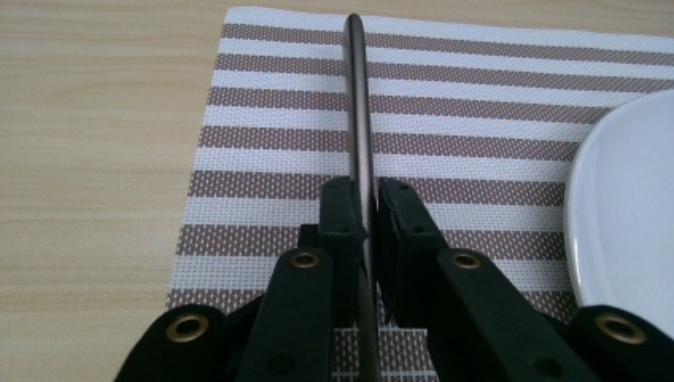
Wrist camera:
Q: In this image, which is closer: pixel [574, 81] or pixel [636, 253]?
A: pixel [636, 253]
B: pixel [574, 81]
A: A
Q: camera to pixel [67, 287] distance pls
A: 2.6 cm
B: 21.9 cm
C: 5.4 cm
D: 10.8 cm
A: D
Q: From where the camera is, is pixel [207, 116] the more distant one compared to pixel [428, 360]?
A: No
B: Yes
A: B
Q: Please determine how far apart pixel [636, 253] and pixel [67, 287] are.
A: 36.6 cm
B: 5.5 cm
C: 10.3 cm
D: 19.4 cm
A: D
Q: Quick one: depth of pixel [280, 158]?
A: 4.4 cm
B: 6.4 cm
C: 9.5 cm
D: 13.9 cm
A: D
